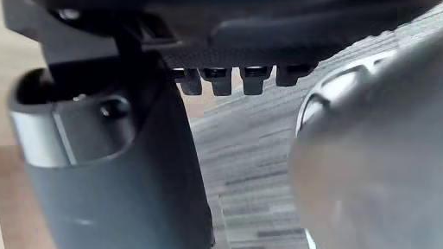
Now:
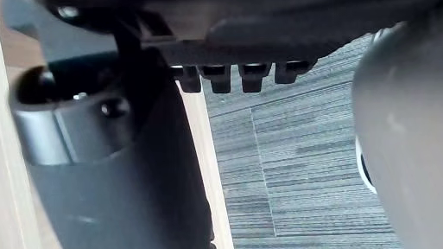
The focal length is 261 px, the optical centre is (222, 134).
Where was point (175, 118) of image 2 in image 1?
on the gripper
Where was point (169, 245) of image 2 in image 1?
on the gripper
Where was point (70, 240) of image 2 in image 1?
on the gripper
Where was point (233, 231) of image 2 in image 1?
out of view
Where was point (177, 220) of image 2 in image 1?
on the gripper
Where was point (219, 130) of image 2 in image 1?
hidden
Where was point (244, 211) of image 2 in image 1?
out of view
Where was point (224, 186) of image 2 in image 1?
out of view
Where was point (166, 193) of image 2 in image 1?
on the gripper
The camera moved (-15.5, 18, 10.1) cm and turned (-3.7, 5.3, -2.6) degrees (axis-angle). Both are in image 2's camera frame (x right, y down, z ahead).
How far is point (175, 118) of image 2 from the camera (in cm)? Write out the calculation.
In image 1: it moves with the camera, so can't triangulate
Depth ≈ 6.3 cm
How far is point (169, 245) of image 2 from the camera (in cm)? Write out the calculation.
In image 1: it moves with the camera, so can't triangulate
Depth ≈ 6.1 cm
